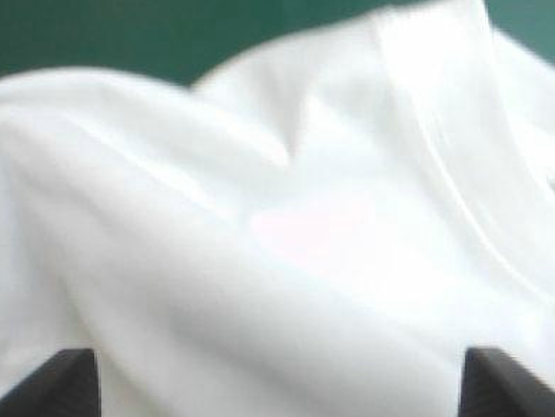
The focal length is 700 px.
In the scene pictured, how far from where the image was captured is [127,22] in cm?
19.2

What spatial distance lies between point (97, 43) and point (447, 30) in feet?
0.306

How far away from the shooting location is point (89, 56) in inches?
7.55

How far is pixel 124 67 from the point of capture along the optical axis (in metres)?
0.190

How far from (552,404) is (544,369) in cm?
8.6

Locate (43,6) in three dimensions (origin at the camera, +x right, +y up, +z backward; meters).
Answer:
(-0.064, 0.055, -0.195)

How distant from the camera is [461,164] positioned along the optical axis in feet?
0.607

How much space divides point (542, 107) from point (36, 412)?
146 mm

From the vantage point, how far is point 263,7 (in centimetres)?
19.0

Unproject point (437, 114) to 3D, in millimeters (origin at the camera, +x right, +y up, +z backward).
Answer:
(42, 25, -186)

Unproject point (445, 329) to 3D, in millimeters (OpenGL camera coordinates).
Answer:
(42, -30, -175)

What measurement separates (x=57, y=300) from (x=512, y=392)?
0.119 m

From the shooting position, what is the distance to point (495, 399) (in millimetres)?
102

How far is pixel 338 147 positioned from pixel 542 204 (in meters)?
0.054

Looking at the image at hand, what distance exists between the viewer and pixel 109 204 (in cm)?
17.1

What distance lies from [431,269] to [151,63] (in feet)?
0.301

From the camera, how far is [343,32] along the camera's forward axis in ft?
0.618

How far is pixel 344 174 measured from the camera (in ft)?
0.607
